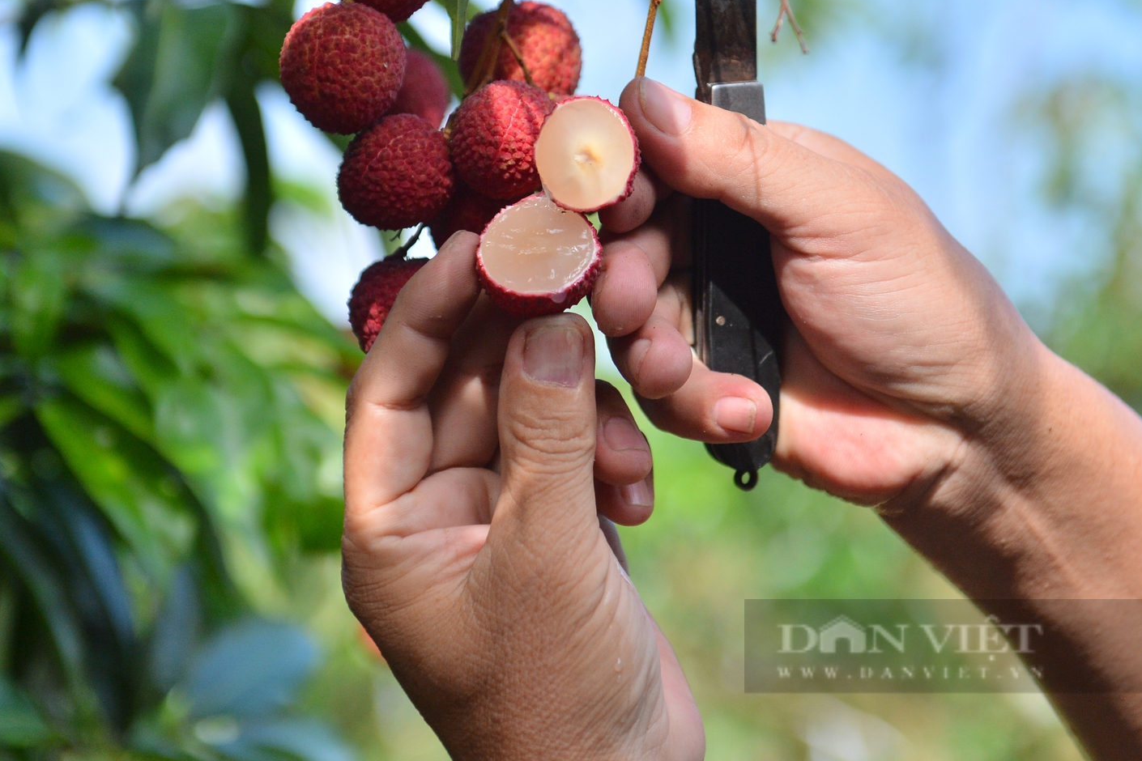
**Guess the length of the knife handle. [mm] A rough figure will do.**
~120 millimetres

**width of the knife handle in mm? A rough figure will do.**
~24 millimetres

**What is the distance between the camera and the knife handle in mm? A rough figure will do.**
~422 millimetres

